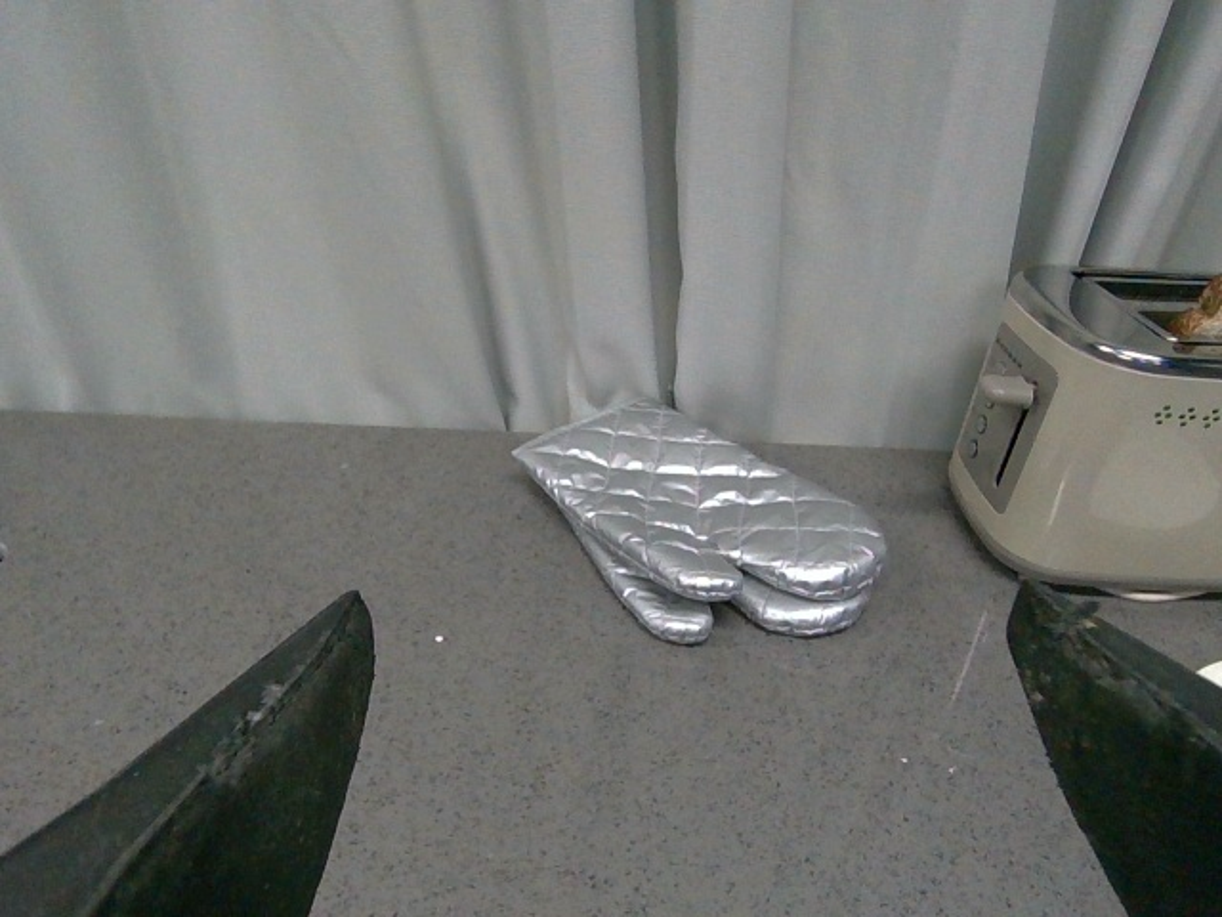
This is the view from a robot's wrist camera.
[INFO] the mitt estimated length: 29 cm
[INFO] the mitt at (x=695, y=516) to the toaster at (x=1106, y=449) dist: 27 cm
